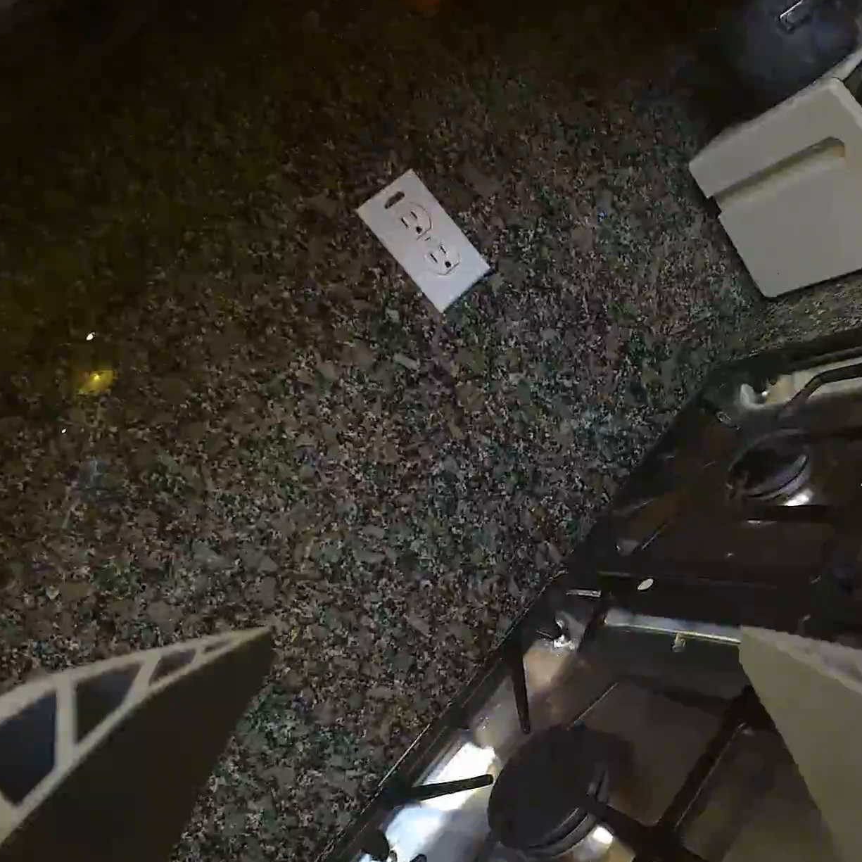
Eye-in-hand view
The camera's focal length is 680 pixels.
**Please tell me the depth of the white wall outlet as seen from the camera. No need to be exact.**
59 cm, roughly.

